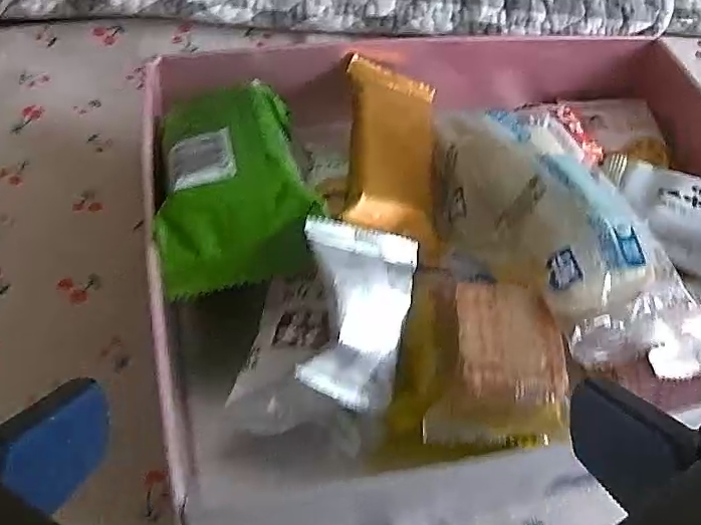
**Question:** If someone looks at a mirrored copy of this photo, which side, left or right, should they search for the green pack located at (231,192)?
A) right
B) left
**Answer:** A

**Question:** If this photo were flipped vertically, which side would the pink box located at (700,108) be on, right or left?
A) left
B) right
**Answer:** B

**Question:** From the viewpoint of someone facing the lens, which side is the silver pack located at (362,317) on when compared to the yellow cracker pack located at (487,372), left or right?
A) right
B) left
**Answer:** A

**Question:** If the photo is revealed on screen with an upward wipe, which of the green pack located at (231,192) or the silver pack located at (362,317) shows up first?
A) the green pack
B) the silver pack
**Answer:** B

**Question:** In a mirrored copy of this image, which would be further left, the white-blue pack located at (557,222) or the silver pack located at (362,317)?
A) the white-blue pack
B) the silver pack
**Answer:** A

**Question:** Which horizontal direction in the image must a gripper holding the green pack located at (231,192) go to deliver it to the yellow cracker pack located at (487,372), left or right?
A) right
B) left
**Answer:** A

